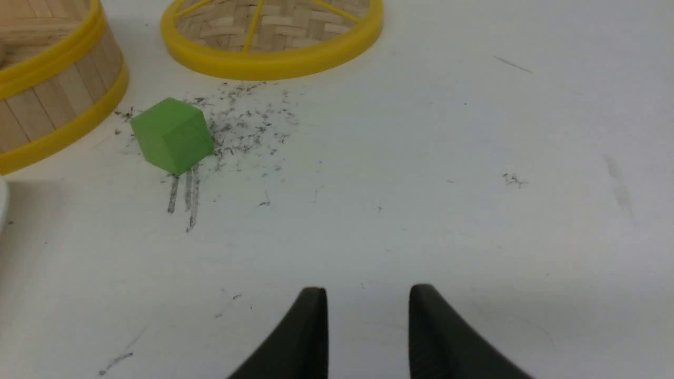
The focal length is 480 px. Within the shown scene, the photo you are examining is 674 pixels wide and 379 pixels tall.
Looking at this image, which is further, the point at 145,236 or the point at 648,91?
the point at 648,91

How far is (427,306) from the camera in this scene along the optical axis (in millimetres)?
102

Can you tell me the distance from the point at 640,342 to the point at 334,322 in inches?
5.87

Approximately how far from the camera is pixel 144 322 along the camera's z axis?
249 millimetres

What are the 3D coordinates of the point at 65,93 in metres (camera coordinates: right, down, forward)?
(-0.201, -0.075, 0.343)

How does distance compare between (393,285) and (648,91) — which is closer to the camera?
(393,285)

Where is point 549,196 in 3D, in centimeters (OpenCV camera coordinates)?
(12.8, -0.1, 30.3)

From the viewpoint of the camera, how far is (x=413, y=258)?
0.273 m

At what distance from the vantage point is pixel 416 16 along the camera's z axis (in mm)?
489

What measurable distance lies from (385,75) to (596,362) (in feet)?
0.904

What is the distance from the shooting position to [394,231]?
288 mm

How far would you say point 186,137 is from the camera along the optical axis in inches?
12.64

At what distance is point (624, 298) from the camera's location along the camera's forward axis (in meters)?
0.250

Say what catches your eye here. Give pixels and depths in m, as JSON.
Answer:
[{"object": "small green cube", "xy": [173, 135], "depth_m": 0.313}, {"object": "plain white tablecloth", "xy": [473, 184], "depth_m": 0.314}, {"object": "woven yellow-rimmed lid", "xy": [274, 65], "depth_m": 0.403}, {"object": "round yellow-rimmed bamboo steamer", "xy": [52, 99], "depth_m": 0.336}]

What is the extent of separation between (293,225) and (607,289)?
0.179 meters

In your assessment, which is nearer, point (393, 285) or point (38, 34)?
point (393, 285)

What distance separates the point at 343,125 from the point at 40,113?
0.697 feet

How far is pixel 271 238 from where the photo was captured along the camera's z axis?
0.288 m
